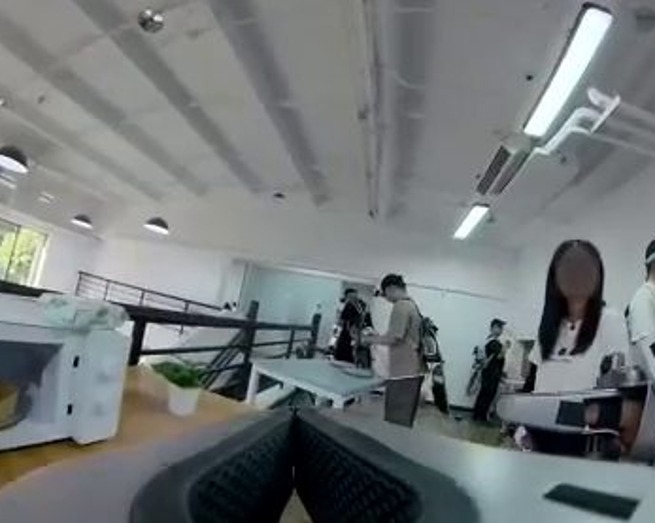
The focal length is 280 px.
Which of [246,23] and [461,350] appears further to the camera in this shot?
[461,350]

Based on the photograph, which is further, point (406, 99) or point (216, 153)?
point (216, 153)

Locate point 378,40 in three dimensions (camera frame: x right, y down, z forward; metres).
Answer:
(0.469, -1.852, 2.081)

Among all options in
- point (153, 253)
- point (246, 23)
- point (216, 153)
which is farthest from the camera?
point (153, 253)

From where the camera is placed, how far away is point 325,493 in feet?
0.267

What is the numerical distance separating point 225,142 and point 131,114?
1.652m

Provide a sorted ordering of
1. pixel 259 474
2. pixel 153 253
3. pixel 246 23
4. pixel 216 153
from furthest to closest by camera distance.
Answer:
pixel 153 253 → pixel 216 153 → pixel 246 23 → pixel 259 474

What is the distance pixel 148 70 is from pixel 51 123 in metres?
2.600

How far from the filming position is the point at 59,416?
377 mm

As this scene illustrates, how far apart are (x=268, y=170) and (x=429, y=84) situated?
3451mm

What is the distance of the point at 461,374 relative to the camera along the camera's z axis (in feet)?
15.608

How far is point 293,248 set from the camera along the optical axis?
584.5cm

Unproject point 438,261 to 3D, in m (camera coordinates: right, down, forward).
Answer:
(2.132, -0.006, 5.374)

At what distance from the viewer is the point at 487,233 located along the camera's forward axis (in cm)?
529.4

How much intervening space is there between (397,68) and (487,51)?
2.747 ft

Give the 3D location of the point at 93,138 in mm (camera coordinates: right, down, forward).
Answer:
(-4223, -2327, 4014)

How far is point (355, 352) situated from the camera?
3869mm

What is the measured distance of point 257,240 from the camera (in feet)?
19.448

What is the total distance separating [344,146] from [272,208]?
98.64 inches

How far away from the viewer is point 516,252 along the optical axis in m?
5.140

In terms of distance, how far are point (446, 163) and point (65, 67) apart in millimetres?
5488

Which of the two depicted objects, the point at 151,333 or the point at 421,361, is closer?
the point at 421,361

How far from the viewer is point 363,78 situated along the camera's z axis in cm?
250.9
